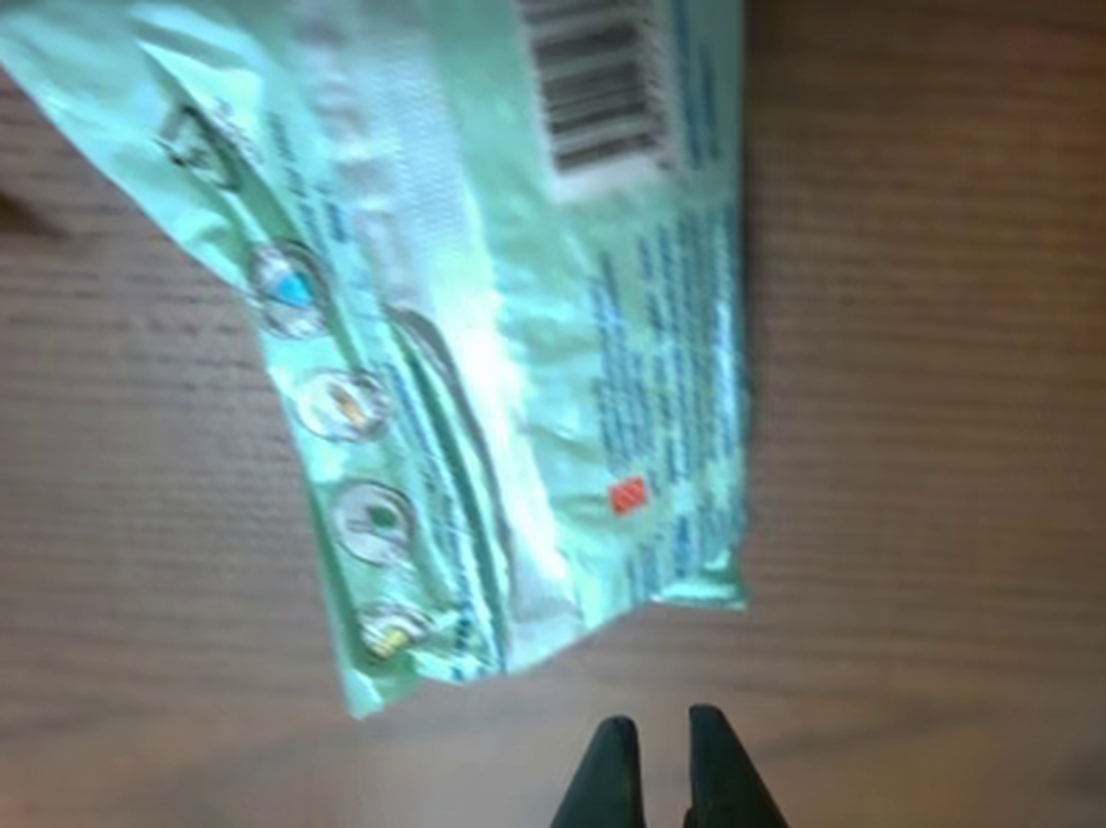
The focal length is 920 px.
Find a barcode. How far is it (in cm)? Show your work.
Pixel: (596, 143)
Opposite edges: (533, 70), (658, 45)
Span in the image = sqrt((658 - 533)**2 + (70 - 45)**2) = 127 px
Actual span ~ 1.4 cm
Distance = focal length * actual span / span in the image = 920 * 1.4 / 127 = 10.1 cm
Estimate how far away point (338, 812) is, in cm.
22.9
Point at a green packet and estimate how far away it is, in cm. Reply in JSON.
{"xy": [412, 126], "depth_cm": 9.6}
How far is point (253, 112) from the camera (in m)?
0.094
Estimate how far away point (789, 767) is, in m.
0.233
